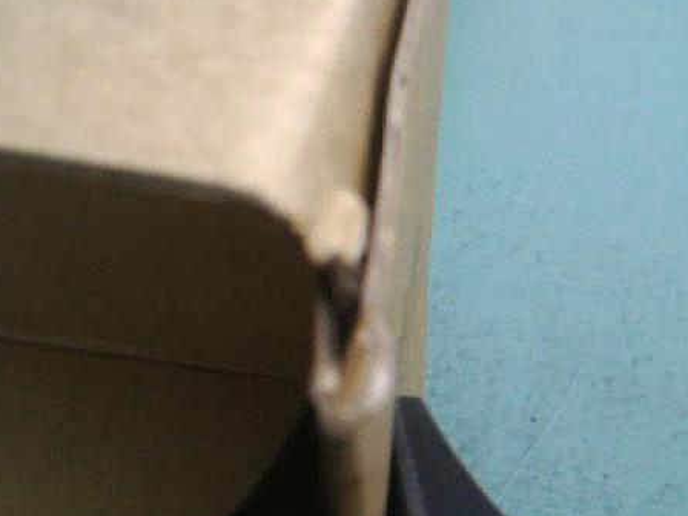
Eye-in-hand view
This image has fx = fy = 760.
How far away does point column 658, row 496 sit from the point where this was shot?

27.1 cm

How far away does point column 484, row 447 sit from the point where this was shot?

28.0 cm

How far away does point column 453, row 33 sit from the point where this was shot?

38.0 cm

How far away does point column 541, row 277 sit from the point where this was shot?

31.4 cm

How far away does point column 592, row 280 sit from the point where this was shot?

31.3 cm

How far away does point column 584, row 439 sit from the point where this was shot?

28.1 cm

